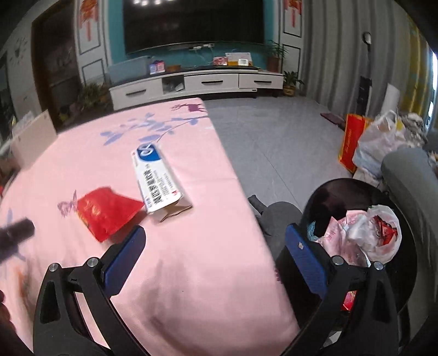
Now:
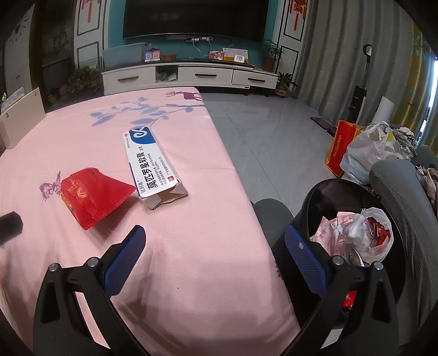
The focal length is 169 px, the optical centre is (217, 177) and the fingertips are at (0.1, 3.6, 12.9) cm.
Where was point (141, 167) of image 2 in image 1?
[148, 184]
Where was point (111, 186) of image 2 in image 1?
[122, 203]
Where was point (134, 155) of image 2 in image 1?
[141, 172]
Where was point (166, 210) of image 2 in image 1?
[172, 221]
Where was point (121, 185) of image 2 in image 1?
[131, 201]
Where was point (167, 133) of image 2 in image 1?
[173, 148]
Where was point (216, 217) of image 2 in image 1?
[218, 226]
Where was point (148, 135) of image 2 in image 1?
[154, 152]
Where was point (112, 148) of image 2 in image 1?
[121, 166]
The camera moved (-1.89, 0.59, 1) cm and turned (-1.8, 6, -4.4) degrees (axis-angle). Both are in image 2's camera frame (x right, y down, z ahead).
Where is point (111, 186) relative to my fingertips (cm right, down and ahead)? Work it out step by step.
Same point in image 1: (122, 203)
Lens distortion: noticeable, but triangulation still works here
Without the rotation = (122, 203) rotated by (1.8, -6, 4.4) degrees = (96, 191)
Parallax in x = 96 − 111 = -15 px
Pixels from centre = 96 − 217 = -121 px
Depth = (focal length × move right − pixels from centre × move ahead) ÷ parallax = (169 × (-1.89) − (-121) × 1) ÷ (-15) = (-319.41 − (-121)) ÷ (-15) = -198.41 ÷ (-15) = 13.2 cm
Right of the camera ≈ -9.6 cm
Down from the camera ≈ 0.8 cm
From the fingertips = (right, down, depth) − fingertips = (-9.6, 0.8, 13.2) − (0.1, 3.6, 12.9) = (-9.7, -2.8, 0.3) cm
Would the fingertips close on that exact spot? no
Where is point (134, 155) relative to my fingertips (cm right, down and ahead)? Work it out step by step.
Same point in image 1: (141, 172)
Lens distortion: too large to triangulate
Depth ≈ 17.8 cm
Right of the camera ≈ -9.6 cm
Down from the camera ≈ -2.6 cm
From the fingertips = (right, down, depth) − fingertips = (-9.6, -2.6, 17.8) − (0.1, 3.6, 12.9) = (-9.7, -6.2, 4.9) cm
Would the fingertips close on that exact spot? no
